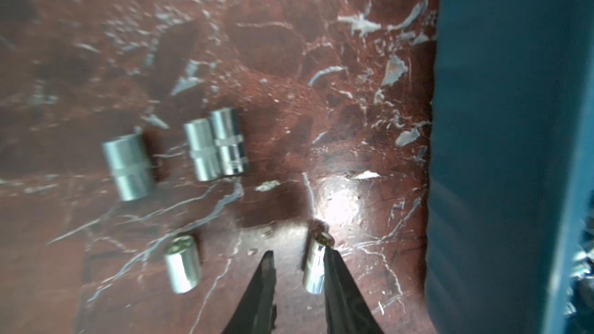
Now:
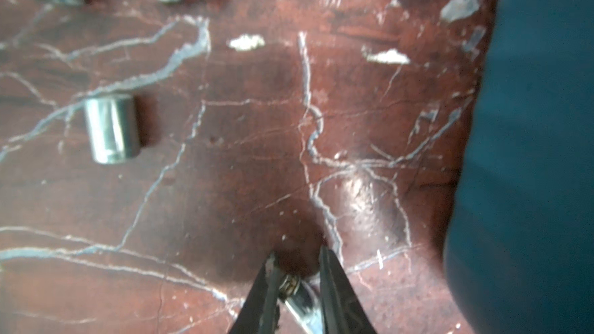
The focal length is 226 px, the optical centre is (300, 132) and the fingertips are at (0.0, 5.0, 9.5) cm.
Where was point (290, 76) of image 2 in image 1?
[300, 200]
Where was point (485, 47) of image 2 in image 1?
[428, 157]
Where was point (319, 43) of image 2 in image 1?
[317, 176]
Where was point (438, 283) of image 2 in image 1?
[426, 317]
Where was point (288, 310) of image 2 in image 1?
out of view
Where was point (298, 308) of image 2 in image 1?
out of view
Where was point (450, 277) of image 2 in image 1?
[430, 317]
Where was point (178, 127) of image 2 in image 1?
[224, 248]
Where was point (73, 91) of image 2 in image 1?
[148, 240]
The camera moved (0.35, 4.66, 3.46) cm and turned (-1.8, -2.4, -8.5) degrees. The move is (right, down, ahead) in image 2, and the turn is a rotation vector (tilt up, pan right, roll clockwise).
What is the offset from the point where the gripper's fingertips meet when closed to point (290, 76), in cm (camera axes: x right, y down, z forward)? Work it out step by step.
In image 1: (300, 200)
Lens distortion: small, but non-square pixels can throw off triangulation
Depth ≈ 7.9 cm
Right of the camera ≈ -0.4 cm
Down from the camera ≈ -1.8 cm
From the fingertips = (right, down, depth) - fingertips = (-0.4, -1.8, 7.9) - (0.0, 5.0, 9.5) = (-0.4, -6.8, -1.6) cm
Would closing now pinch that exact spot? no
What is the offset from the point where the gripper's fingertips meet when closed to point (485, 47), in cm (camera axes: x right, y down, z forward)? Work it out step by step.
In image 1: (428, 157)
Lens distortion: small
Corrected for the turn = (428, 157) rotated by (1.8, 2.4, 8.5) degrees = (435, 170)
Parallax in y = 170 - 47 = 123 px
Pixels from centre = 170 - 132 = 38 px
Depth = (focal length * move down - pixels from centre * move ahead) / parallax = (226 * 4.66 - 38 * 3.46) / 123 = (1053.16 - 131.48) / 123 = 921.68 / 123 = 7.5 cm
Right of the camera ≈ 6.1 cm
Down from the camera ≈ -2.6 cm
From the fingertips = (right, down, depth) - fingertips = (6.1, -2.6, 7.5) - (0.0, 5.0, 9.5) = (6.1, -7.6, -2.0) cm
Would closing now pinch that exact spot? no
